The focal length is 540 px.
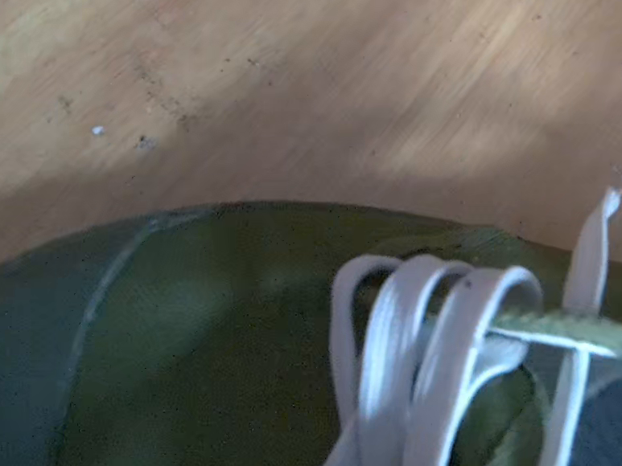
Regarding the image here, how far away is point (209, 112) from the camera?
0.191 meters

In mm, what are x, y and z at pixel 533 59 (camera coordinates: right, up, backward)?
(85, 62, -191)

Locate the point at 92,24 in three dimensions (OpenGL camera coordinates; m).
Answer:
(-0.064, 0.062, -0.192)

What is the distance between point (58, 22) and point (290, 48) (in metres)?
0.069

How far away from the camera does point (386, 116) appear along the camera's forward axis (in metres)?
0.190

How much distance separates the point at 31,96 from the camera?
0.627ft

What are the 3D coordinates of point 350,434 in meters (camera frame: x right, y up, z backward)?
(0.008, -0.033, -0.097)

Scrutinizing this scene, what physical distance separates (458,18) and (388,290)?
0.131 metres

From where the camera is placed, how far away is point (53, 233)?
0.189 m

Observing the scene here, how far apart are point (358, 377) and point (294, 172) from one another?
9.6 centimetres

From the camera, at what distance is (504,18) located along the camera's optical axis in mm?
192

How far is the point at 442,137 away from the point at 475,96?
0.020m

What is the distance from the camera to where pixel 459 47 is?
0.191 meters

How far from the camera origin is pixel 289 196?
18.9 cm

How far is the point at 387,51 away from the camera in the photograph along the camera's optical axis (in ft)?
0.628

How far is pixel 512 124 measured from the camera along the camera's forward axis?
0.190 m
